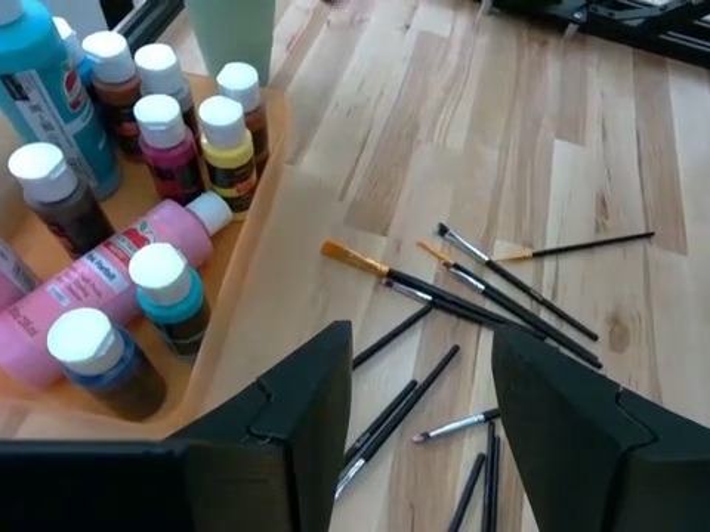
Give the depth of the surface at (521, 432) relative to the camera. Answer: Looks like 3 in.
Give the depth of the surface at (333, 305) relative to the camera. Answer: Looks like 14 in.
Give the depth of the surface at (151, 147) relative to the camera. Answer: Looks like 12 in.
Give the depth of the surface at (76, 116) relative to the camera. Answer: Looks like 12 in.
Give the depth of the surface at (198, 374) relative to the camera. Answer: Looks like 11 in.
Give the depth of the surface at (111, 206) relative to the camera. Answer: Looks like 15 in.
